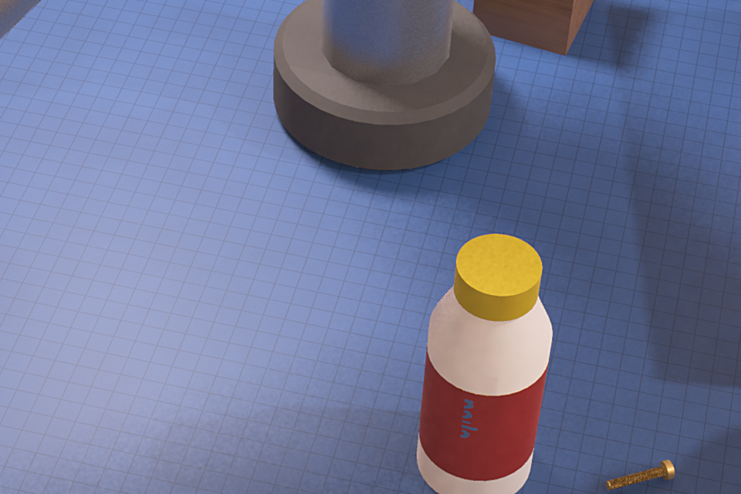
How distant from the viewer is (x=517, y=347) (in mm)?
655

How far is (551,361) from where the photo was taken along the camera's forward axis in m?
0.764

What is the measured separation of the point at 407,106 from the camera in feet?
2.685

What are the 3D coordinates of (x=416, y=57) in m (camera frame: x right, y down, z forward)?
(0.020, -0.083, 0.819)

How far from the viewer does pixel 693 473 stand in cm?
72.7

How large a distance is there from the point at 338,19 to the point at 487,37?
0.080 metres

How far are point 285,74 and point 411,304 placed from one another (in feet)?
0.412

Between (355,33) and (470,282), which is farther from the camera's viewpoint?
(355,33)

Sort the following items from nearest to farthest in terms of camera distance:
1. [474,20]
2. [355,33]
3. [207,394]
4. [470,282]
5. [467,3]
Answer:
1. [470,282]
2. [207,394]
3. [355,33]
4. [474,20]
5. [467,3]

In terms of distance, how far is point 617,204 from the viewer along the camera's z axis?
831 millimetres

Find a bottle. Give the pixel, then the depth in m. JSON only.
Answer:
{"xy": [485, 371], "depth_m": 0.657}

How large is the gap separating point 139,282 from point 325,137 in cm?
10.9

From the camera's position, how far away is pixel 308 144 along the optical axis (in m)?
0.841

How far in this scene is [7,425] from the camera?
72.9 cm

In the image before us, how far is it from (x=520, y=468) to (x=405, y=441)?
1.98 inches

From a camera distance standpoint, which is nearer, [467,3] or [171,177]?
[171,177]

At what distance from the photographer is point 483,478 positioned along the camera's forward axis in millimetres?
700

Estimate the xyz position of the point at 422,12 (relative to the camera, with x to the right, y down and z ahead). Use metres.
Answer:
(0.022, -0.101, 0.803)
